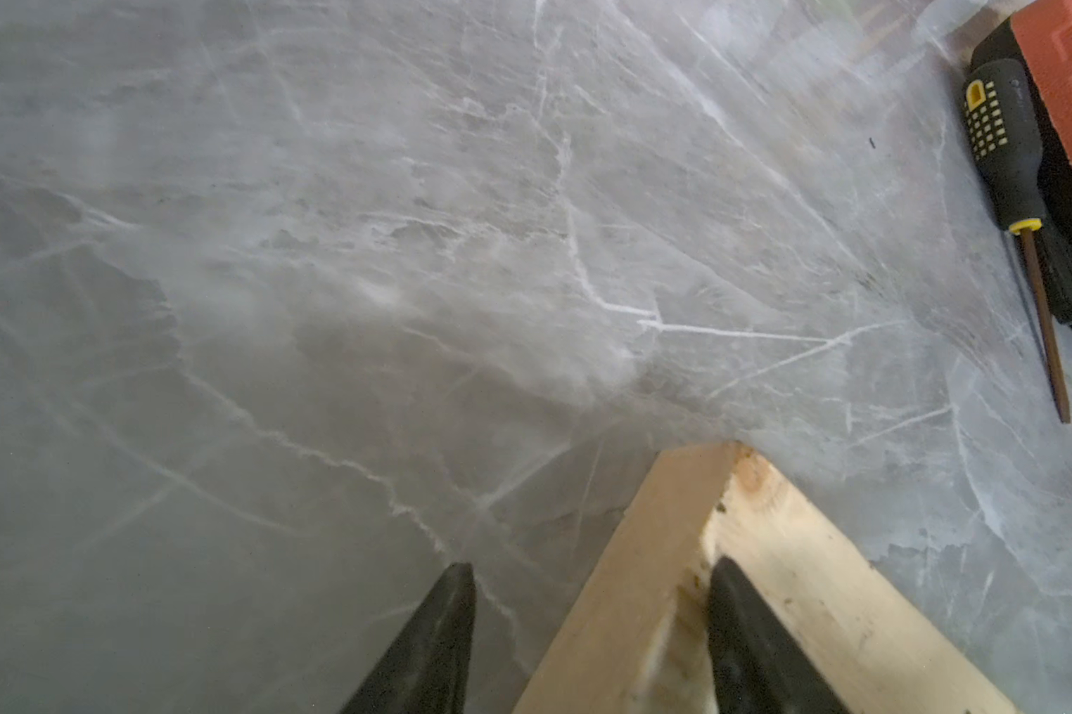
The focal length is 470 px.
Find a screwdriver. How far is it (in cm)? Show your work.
Position in the image: (999, 110)
Endpoints: (988, 63), (1070, 419)
Apparent size = √((1070 − 988)² + (419 − 63)²) = 365 px
Actual size ≈ 18.9 cm
Depth = focal length × actual size / apparent size = 470 × 18.9 / 365 = 24.3 cm
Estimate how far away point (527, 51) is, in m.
0.171
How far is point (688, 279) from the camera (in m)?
0.171
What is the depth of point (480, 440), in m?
0.127
